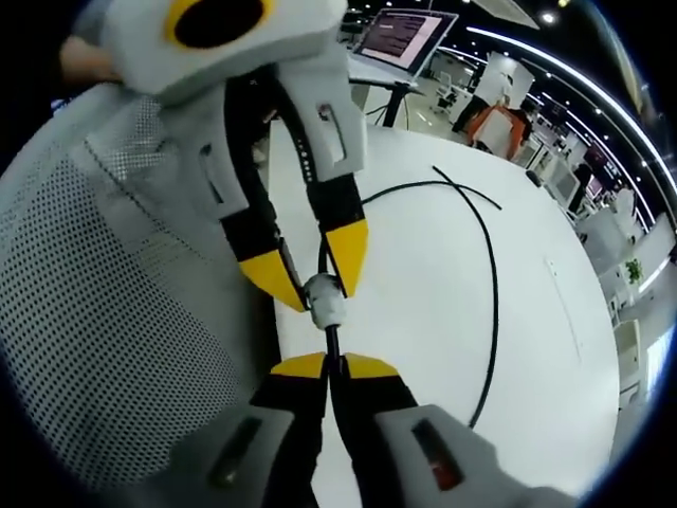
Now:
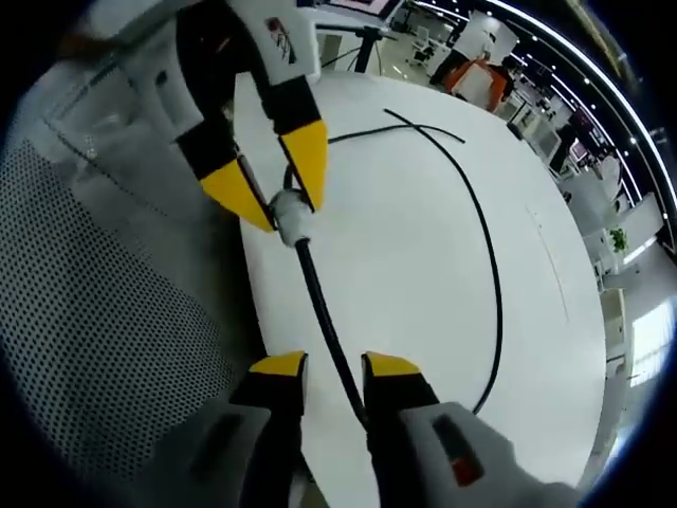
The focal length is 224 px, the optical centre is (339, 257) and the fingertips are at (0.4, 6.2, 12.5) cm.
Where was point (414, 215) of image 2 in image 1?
[435, 275]
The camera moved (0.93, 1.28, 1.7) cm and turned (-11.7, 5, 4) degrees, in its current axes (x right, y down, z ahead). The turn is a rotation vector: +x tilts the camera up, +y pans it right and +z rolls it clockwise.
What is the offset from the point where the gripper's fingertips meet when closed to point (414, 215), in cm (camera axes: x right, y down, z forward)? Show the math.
Match in image 1: (435, 275)
Lens distortion: too large to triangulate
Depth ≈ 26.0 cm
Right of the camera ≈ 9.1 cm
Down from the camera ≈ -5.1 cm
Offset = (right, down, depth) - fingertips = (9.1, -5.1, 26.0) - (0.4, 6.2, 12.5) = (8.7, -11.3, 13.5) cm
Would closing now pinch that exact spot? no
